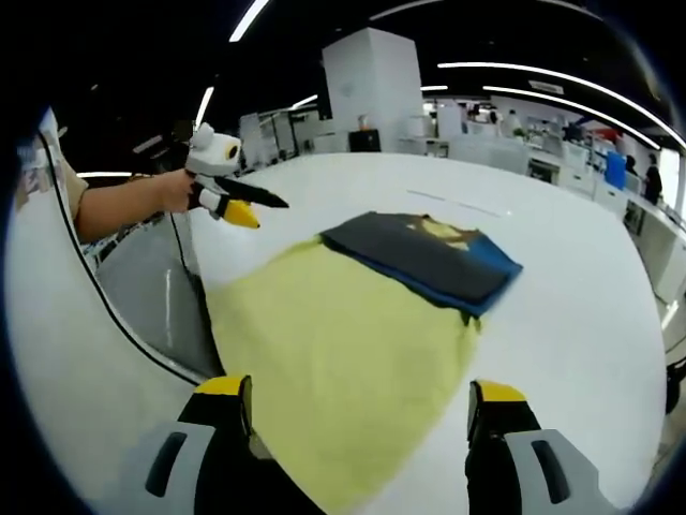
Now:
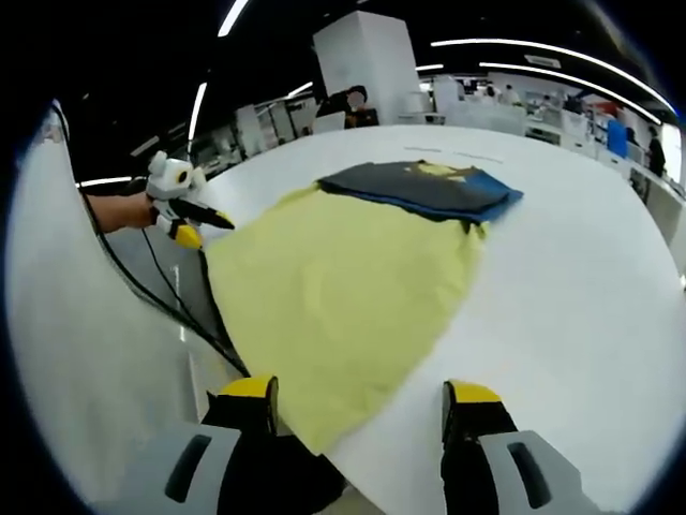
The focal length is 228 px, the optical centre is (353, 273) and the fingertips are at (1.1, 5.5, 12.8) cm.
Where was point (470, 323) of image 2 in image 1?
[457, 425]
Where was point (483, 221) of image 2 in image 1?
[482, 313]
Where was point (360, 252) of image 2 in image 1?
[365, 339]
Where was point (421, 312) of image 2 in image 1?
[415, 414]
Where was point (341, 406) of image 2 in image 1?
[341, 490]
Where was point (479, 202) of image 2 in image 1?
[481, 286]
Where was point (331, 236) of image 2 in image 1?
[337, 314]
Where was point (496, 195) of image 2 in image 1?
[498, 275]
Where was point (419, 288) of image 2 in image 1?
[415, 387]
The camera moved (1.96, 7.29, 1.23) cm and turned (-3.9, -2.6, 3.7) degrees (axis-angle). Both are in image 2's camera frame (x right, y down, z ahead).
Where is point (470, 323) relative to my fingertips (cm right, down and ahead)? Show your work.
In image 1: (457, 425)
Lens distortion: too large to triangulate
Depth by eye ≈ 13.7 cm
Right of the camera ≈ 7.9 cm
Down from the camera ≈ 3.4 cm
Offset = (right, down, depth) − fingertips = (7.9, 3.4, 13.7) − (1.1, 5.5, 12.8) = (6.8, -2.1, 0.9) cm
If I closed now, would that point be between the fingertips? no
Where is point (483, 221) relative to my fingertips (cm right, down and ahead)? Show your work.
In image 1: (482, 313)
Lens distortion: too large to triangulate
Depth by eye ≈ 20.8 cm
Right of the camera ≈ 13.8 cm
Down from the camera ≈ -5.5 cm
Offset = (right, down, depth) − fingertips = (13.8, -5.5, 20.8) − (1.1, 5.5, 12.8) = (12.7, -11.0, 8.0) cm
If I closed now, would that point be between the fingertips? no
